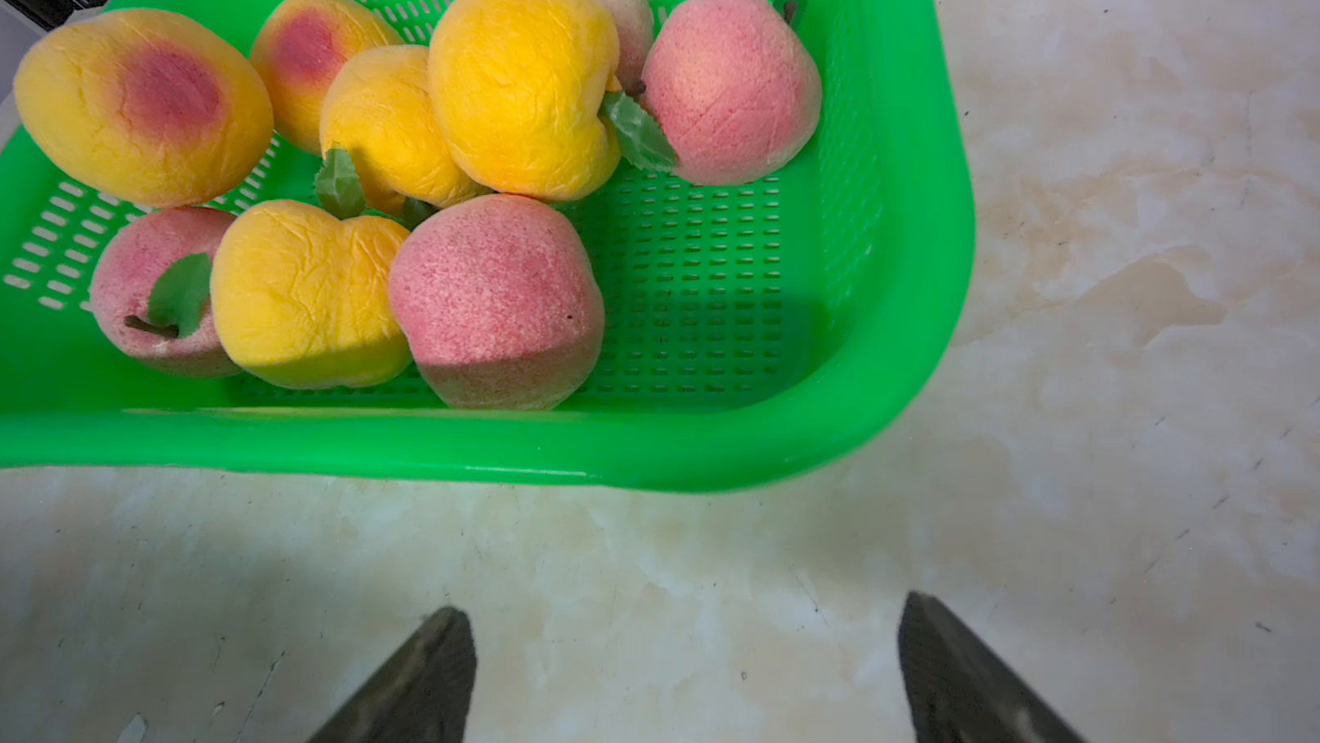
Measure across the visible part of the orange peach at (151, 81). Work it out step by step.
Real size ≈ 7.3 cm
Endpoints: (114, 194), (174, 14)
Size in the image = √((174 − 114)² + (194 − 14)²) = 190 px
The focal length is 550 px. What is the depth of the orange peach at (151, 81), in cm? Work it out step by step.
Distance = focal length × real size / size in the image = 550 × 7.3 / 190 = 21.1 cm
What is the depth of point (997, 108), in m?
0.249
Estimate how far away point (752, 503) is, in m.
0.206
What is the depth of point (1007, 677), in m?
0.075
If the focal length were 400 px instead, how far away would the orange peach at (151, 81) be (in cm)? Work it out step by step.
Distance = focal length × real size / size in the image = 400 × 7.3 / 190 = 15.4 cm
